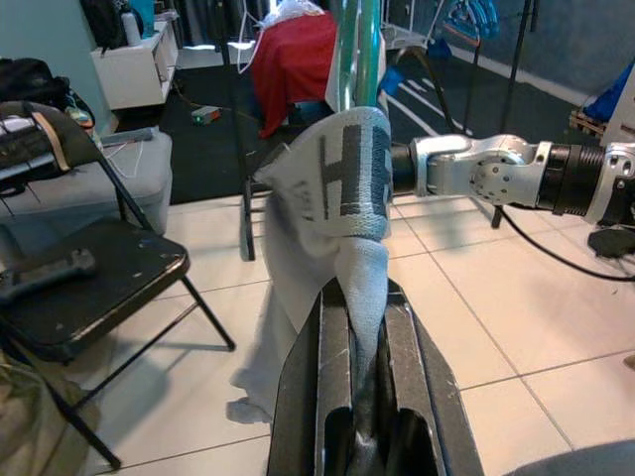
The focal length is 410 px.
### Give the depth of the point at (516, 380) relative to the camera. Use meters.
1.125 m

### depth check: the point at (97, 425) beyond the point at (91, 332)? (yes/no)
Yes

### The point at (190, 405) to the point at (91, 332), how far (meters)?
0.359 m

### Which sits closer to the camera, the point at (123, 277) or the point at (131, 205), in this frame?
The point at (123, 277)

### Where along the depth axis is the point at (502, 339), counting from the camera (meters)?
1.242 m

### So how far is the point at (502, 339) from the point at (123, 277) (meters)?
1.092 m

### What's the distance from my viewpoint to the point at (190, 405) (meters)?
1.050 m

